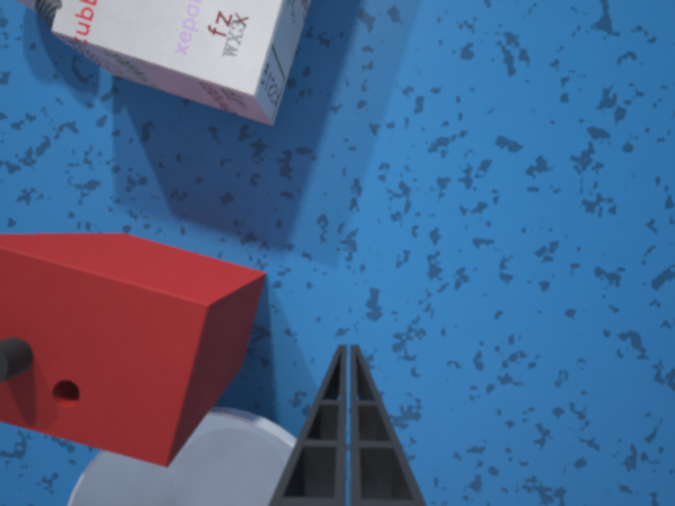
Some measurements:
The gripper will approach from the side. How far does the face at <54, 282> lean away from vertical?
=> 90 degrees
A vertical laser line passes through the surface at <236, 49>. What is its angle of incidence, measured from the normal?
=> 0 degrees
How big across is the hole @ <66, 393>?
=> 8 mm
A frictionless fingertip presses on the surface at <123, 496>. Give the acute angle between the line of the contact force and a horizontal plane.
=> 39 degrees
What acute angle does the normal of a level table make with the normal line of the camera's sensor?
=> 3 degrees
